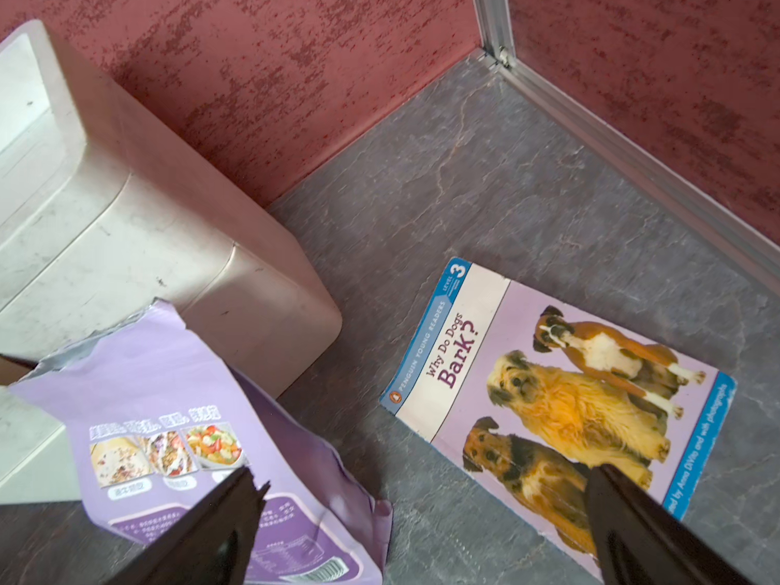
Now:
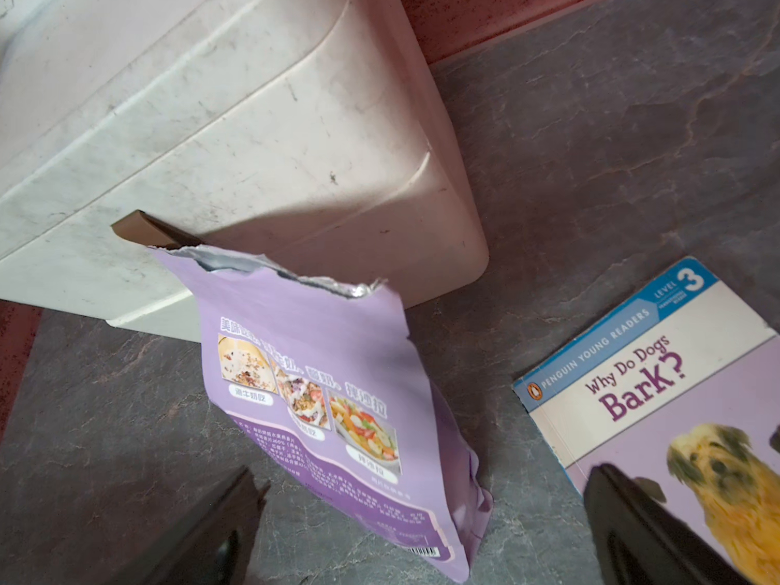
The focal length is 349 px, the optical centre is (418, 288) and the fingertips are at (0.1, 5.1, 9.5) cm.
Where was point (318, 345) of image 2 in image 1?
[161, 388]
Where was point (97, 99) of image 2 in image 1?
out of view
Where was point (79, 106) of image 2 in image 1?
out of view
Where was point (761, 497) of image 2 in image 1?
[544, 387]
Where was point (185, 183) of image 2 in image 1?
[36, 317]
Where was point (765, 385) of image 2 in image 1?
[517, 314]
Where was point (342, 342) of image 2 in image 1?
[174, 369]
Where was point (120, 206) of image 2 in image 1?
out of view
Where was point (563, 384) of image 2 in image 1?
[413, 381]
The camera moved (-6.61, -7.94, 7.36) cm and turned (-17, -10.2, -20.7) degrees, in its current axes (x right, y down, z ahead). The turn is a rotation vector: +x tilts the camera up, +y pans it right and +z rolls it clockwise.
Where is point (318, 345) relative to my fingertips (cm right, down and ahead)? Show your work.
Match in image 1: (161, 388)
Lens distortion: small
With the camera's turn undone = (161, 388) rotated by (17, 10.2, 20.7) degrees = (248, 203)
Disparity in y = 203 − 345 = -142 px
Pixels from centre = 203 − 288 = -85 px
Depth = (focal length × move down − pixels from centre × move ahead) ÷ disparity = (349 × (-7.94) − (-85) × 7.36) ÷ (-142) = (-2771.06 − (-625.6)) ÷ (-142) = -2145.46 ÷ (-142) = 15.1 cm
Right of the camera ≈ -4.3 cm
Down from the camera ≈ 2.3 cm
Offset = (right, down, depth) − fingertips = (-4.3, 2.3, 15.1) − (0.1, 5.1, 9.5) = (-4.4, -2.8, 5.6) cm
Would the fingertips close on that exact spot? no
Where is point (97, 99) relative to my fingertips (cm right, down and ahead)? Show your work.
Match in image 1: out of view, so can't triangulate
Depth by eye ≈ 12.5 cm
Right of the camera ≈ -11.6 cm
Down from the camera ≈ -6.3 cm
Offset = (right, down, depth) − fingertips = (-11.6, -6.3, 12.5) − (0.1, 5.1, 9.5) = (-11.7, -11.4, 3.0) cm
Would the fingertips close on that exact spot? no
